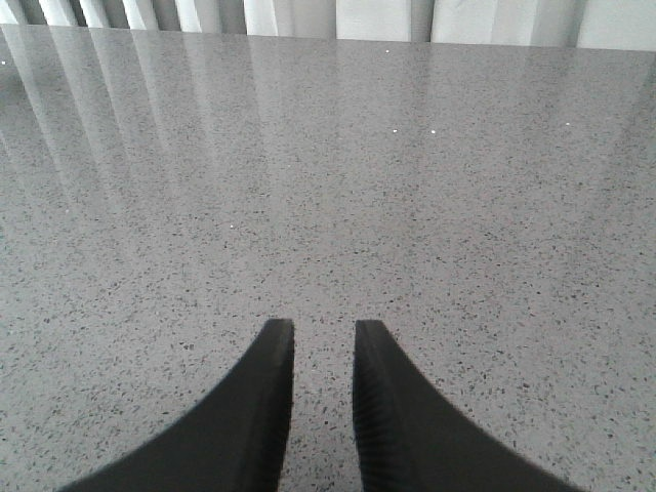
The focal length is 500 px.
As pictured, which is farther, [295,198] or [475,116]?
[475,116]

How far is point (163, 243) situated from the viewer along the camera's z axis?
0.377 meters

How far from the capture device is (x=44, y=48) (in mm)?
692

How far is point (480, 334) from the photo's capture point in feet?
0.993

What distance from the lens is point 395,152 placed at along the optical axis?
1.503ft

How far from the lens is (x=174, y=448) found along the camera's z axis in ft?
0.214

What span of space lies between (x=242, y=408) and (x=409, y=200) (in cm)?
33.7

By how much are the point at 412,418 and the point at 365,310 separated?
0.241 metres

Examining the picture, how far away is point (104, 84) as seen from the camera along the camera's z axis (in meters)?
0.593

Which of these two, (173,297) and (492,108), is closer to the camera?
(173,297)

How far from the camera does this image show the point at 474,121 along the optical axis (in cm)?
49.1

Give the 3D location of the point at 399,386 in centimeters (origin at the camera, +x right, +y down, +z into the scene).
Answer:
(1.2, 2.7, 9.1)

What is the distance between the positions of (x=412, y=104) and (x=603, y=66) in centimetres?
23.2

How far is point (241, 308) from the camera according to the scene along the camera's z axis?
0.327m

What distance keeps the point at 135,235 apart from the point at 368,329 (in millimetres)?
316

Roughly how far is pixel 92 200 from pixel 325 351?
25.0 centimetres

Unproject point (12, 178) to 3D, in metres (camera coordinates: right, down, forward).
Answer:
(-0.284, -0.050, 0.451)

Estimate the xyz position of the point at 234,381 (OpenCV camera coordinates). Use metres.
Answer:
(-0.017, 0.025, 0.085)

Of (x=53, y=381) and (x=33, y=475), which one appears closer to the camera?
(x=33, y=475)

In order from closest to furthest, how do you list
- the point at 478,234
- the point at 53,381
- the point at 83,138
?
1. the point at 53,381
2. the point at 478,234
3. the point at 83,138

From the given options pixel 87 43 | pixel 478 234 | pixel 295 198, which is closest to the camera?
pixel 478 234

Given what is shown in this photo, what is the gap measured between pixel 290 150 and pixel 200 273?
0.542ft

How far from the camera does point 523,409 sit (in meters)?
0.266
